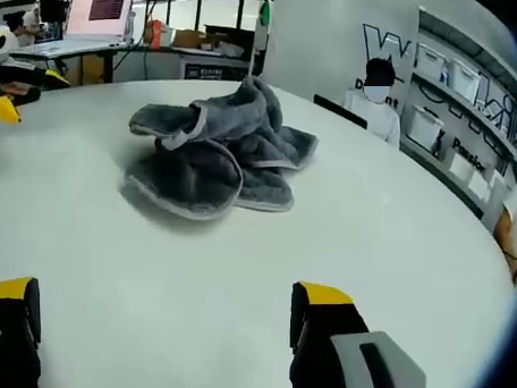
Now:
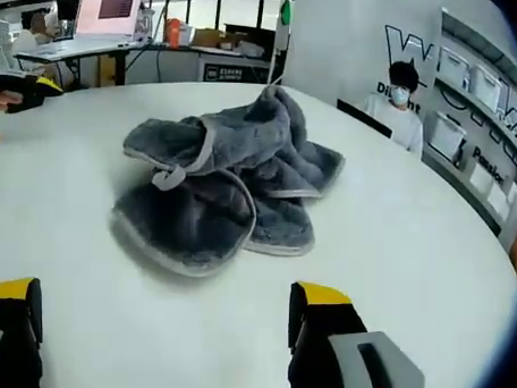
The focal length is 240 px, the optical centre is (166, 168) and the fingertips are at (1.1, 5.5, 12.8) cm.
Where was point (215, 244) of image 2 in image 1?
[211, 198]
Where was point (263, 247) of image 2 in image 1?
[250, 204]
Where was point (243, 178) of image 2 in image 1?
[230, 149]
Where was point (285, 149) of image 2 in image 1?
[264, 127]
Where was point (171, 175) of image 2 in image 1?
[176, 138]
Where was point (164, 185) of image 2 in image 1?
[171, 145]
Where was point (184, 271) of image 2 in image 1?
[189, 216]
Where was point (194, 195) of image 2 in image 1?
[189, 164]
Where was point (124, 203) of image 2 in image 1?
[131, 170]
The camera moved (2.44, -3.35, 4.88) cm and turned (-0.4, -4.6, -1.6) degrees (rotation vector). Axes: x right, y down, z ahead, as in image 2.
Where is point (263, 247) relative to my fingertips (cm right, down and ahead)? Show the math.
In image 1: (250, 204)
Lens distortion: too large to triangulate
Estimated depth ~ 20.4 cm
Right of the camera ~ 9.1 cm
Down from the camera ~ 7.5 cm
Offset = (right, down, depth) - fingertips = (9.1, 7.5, 20.4) - (1.1, 5.5, 12.8) = (8.0, 2.0, 7.6) cm
If I closed now, would that point be between the fingertips? no
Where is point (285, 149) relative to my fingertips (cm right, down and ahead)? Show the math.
In image 1: (264, 127)
Lens distortion: too large to triangulate
Estimated depth ~ 26.7 cm
Right of the camera ~ 14.5 cm
Down from the camera ~ -2.4 cm
Offset = (right, down, depth) - fingertips = (14.5, -2.4, 26.7) - (1.1, 5.5, 12.8) = (13.4, -7.9, 13.9) cm
If I closed now, would that point be between the fingertips? no
